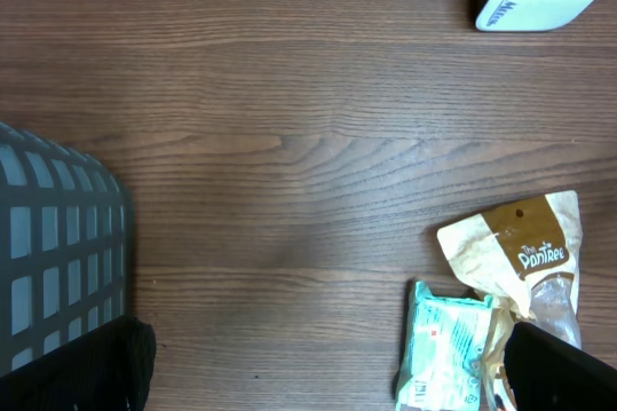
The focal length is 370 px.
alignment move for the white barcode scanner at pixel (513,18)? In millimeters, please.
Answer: 164 millimeters right / 78 millimeters up
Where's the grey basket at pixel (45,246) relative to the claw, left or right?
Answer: left
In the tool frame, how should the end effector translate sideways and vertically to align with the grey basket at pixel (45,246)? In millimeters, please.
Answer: 150 millimeters left / 34 millimeters down
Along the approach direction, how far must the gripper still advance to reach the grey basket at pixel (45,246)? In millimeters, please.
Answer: about 97 millimeters
